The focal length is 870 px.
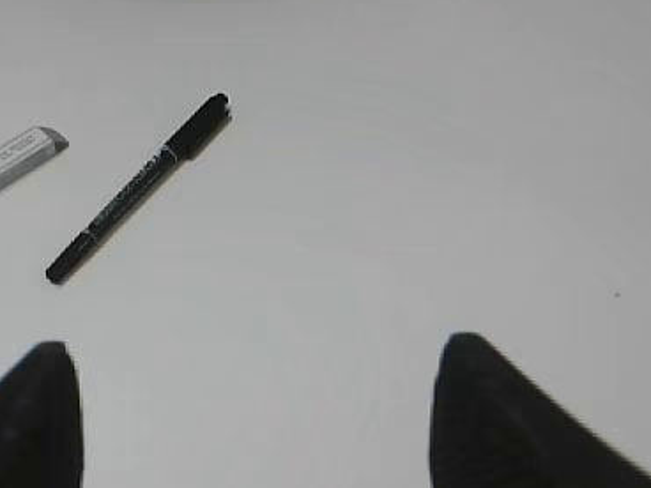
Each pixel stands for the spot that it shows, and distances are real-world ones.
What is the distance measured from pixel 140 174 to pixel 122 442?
13.7 centimetres

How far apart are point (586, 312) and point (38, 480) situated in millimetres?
341

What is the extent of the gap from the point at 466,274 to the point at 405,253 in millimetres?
29

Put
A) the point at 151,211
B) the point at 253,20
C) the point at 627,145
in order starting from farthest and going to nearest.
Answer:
the point at 253,20, the point at 627,145, the point at 151,211

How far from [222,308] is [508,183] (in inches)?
6.37

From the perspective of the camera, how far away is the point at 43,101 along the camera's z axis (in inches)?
18.09

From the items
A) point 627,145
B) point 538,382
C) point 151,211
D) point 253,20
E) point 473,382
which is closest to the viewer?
point 473,382

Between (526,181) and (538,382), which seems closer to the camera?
(538,382)

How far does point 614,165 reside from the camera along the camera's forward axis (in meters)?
0.457

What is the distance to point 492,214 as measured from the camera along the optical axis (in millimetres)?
433

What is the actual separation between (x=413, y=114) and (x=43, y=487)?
393 mm

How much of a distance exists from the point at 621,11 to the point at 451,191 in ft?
0.604

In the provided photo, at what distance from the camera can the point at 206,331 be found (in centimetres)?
38.3

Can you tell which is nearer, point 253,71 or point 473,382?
point 473,382

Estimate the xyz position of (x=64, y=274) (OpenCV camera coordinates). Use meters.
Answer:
(-0.120, 0.014, 0.392)

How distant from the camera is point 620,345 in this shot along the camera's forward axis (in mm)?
394

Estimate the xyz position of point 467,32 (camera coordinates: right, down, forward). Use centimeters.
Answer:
(8.3, -12.4, 51.3)

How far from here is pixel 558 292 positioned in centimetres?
40.8

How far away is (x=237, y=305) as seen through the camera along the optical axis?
1.287 feet

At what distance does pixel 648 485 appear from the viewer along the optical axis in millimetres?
85

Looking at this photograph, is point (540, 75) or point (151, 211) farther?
point (540, 75)

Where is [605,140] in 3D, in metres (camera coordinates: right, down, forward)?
(0.147, -0.055, 0.467)

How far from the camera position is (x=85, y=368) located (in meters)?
0.368
